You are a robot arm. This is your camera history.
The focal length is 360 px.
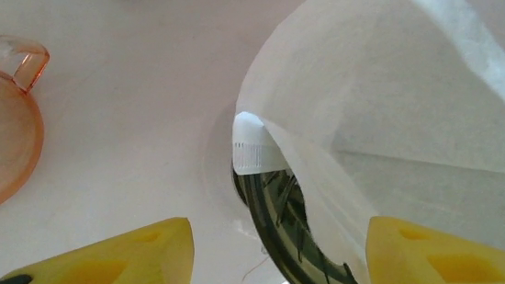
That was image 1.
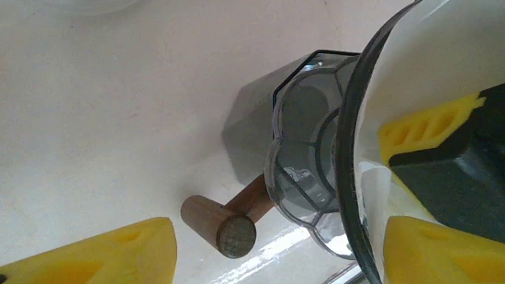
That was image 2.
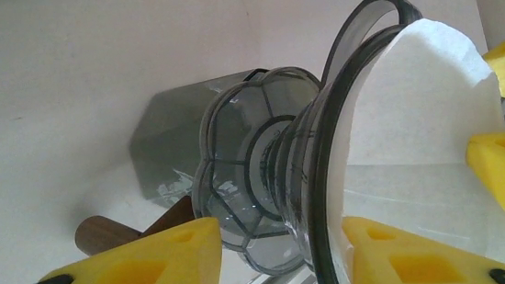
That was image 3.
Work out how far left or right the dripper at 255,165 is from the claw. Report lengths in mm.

10 mm left

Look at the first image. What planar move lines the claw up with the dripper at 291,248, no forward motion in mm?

3 mm right / 5 mm down

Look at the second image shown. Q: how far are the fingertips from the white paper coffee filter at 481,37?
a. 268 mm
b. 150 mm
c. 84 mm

c

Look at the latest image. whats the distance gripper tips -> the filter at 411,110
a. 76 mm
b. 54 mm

a

